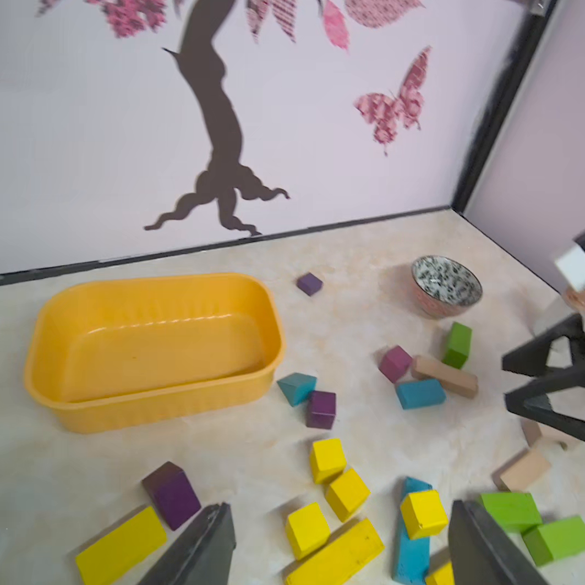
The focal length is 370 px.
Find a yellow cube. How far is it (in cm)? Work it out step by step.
Pixel: (306, 524)
Edge pixels: (289, 539), (326, 521)
Apparent size = sqrt((326 - 289)**2 + (539 - 521)**2) = 41 px
Actual size ~ 3.5 cm
Depth = focal length * actual size / apparent size = 370 * 3.5 / 41 = 31.6 cm
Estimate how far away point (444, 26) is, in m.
0.671
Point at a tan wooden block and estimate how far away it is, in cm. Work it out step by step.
Pixel: (427, 367)
Edge pixels: (412, 363), (478, 388)
Apparent size = sqrt((478 - 412)**2 + (388 - 363)**2) = 71 px
Actual size ~ 9.4 cm
Depth = focal length * actual size / apparent size = 370 * 9.4 / 71 = 49.0 cm
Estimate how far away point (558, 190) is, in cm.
78.8
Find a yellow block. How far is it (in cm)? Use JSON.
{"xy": [328, 569], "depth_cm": 32.3}
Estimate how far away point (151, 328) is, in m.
0.470
